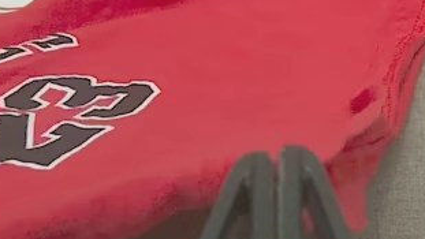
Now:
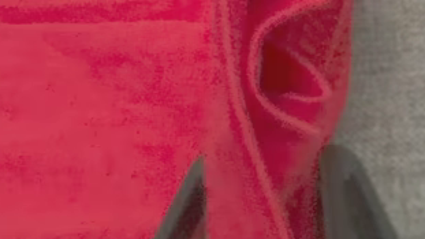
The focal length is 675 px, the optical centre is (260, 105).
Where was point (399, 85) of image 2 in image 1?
[420, 227]
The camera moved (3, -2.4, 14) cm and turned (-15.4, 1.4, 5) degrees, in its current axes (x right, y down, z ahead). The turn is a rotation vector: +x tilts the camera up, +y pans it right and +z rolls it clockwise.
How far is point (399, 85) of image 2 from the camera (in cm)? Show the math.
Match in image 1: (420, 227)
Lens distortion: small
Without the rotation = (420, 227) rotated by (15.4, -1.4, -5) degrees = (403, 31)
Parallax in y = 31 - 85 = -54 px
Pixels from centre = 31 - 105 = -74 px
Depth = (focal length * move down - pixels from centre * move ahead) / parallax = (675 * (-2.4) - (-74) * 14) / (-54) = (-1620 - (-1036)) / (-54) = -584 / (-54) = 10.8 cm
